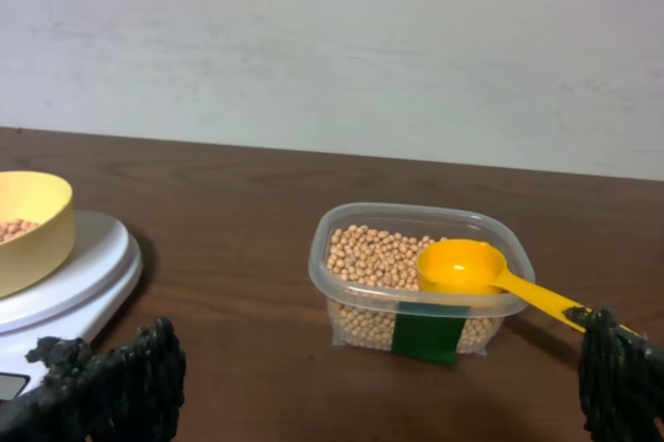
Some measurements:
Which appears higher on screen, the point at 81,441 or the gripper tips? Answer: In the 2D image, the gripper tips appear higher than the point at 81,441.
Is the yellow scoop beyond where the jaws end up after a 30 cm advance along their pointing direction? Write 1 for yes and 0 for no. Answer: 0
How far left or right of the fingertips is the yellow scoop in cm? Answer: 7.0 cm to the right.
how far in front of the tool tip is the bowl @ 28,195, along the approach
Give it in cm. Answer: The bowl @ 28,195: 22.1 cm.
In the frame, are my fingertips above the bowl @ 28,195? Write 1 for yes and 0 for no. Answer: 0.
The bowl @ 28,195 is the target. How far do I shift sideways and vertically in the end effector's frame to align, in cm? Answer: The gripper should go 27.7 cm to the left and 4.3 cm down.
